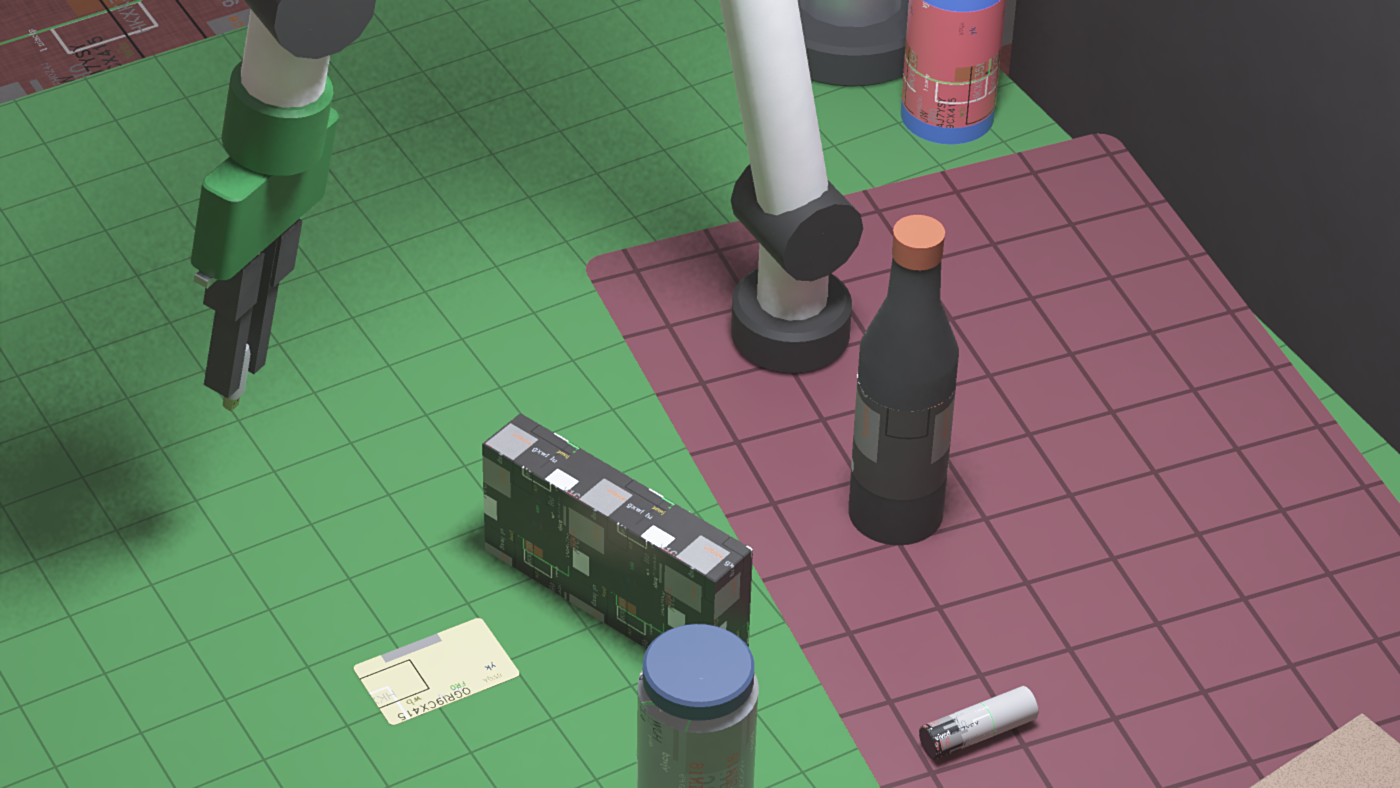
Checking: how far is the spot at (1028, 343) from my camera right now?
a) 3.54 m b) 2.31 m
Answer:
b) 2.31 m
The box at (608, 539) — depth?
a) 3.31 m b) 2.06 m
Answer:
b) 2.06 m
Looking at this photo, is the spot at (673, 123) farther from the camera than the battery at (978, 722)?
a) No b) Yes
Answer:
b) Yes
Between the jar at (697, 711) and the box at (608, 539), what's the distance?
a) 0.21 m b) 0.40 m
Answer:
a) 0.21 m
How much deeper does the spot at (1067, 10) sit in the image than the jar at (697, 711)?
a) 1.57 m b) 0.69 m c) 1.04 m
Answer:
c) 1.04 m
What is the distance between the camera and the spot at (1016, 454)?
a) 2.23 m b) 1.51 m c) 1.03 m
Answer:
a) 2.23 m
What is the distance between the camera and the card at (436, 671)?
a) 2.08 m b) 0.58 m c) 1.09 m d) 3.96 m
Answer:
a) 2.08 m
